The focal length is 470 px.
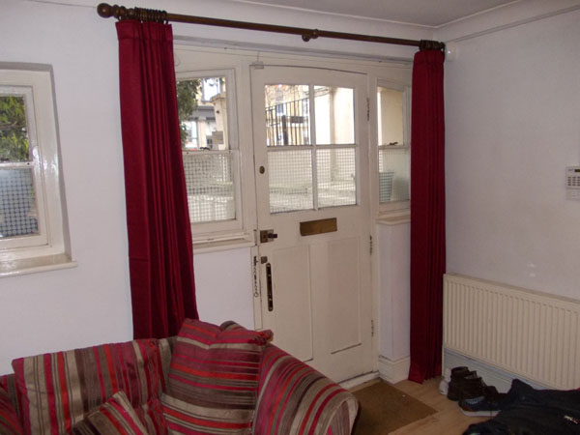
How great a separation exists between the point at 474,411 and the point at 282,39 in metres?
2.46

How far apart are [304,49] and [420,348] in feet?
6.89

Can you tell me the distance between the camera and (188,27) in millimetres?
2326

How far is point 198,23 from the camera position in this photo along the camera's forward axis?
2297mm

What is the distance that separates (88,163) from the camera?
2174 millimetres

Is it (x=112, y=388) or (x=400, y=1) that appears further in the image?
(x=400, y=1)

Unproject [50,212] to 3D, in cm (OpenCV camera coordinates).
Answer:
(-113, -3, 221)

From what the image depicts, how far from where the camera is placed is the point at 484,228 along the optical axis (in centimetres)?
303

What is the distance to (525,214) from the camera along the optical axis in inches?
109

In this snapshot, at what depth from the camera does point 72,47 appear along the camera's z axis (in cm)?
209

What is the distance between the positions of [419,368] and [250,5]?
99.9 inches

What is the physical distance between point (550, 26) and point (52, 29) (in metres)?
2.52

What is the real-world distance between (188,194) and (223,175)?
23 cm

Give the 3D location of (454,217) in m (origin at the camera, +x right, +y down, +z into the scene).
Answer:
(1.14, 0.00, 3.22)

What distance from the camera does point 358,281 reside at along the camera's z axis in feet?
10.5

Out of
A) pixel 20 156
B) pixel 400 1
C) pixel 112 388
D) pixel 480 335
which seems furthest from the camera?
pixel 480 335

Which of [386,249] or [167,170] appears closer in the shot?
[167,170]

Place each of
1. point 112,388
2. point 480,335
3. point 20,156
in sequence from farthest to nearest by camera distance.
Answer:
point 480,335 → point 20,156 → point 112,388

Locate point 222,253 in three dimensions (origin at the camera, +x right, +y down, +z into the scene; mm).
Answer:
(-373, 202, 2600)

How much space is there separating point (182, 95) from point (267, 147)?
1.83 ft

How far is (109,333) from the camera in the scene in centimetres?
229

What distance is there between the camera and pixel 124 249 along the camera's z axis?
2293mm

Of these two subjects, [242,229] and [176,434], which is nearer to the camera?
[176,434]
